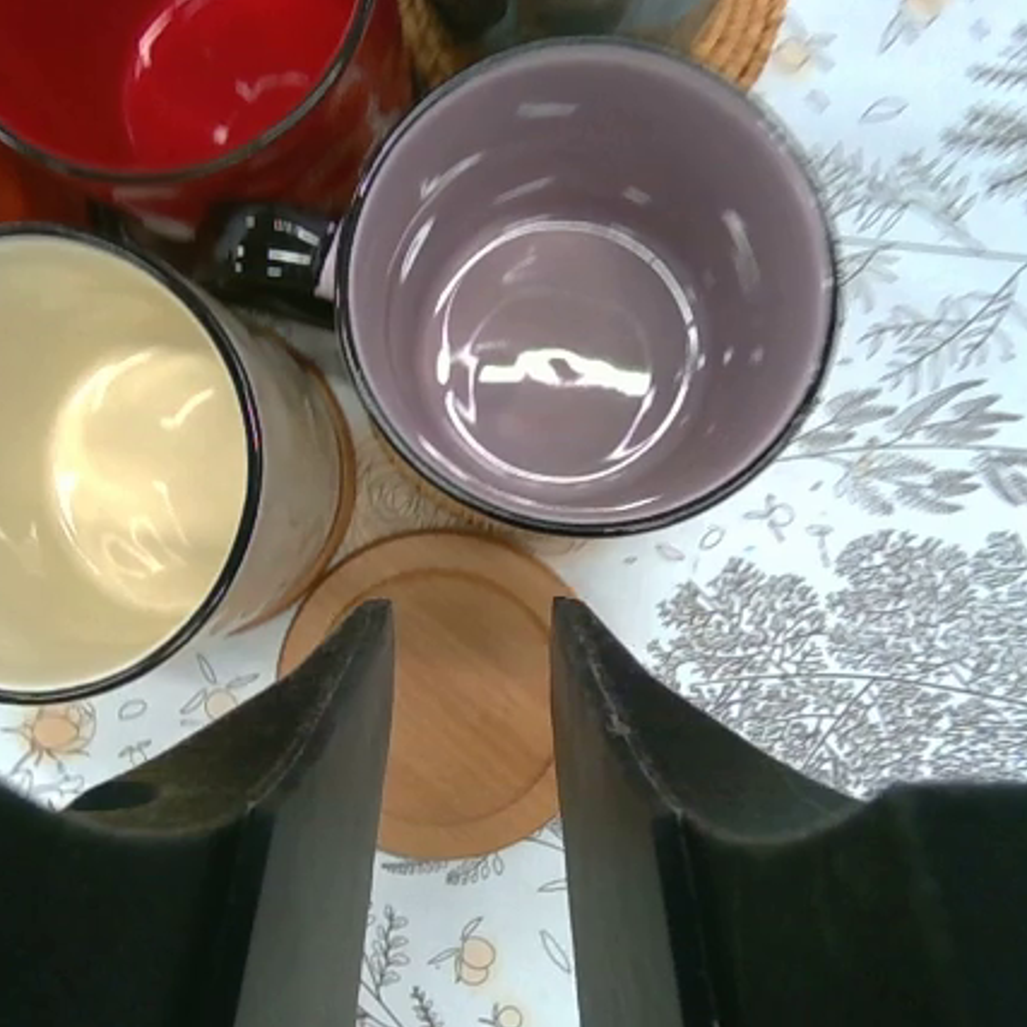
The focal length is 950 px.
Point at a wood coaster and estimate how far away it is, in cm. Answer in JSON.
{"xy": [470, 790], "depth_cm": 25.6}
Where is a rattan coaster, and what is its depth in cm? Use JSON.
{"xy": [737, 34], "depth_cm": 25.3}
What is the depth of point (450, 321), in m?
0.246
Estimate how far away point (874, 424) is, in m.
0.257
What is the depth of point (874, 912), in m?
0.036
